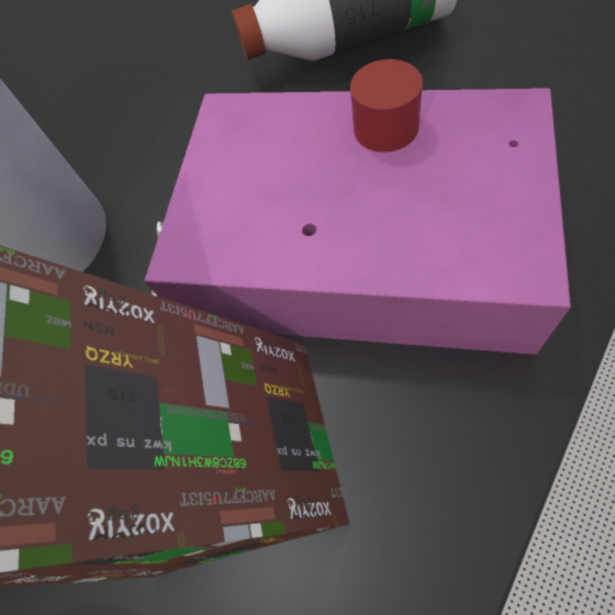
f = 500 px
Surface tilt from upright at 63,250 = 0°
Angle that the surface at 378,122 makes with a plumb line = 0°
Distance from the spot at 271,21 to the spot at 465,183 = 17.9 cm
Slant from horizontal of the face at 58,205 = 90°
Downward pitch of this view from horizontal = 62°
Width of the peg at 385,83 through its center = 3.2 cm
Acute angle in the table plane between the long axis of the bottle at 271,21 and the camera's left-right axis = 17°
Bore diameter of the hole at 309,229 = 0.7 cm
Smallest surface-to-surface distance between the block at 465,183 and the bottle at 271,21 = 6.5 cm
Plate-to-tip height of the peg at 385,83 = 2.6 cm
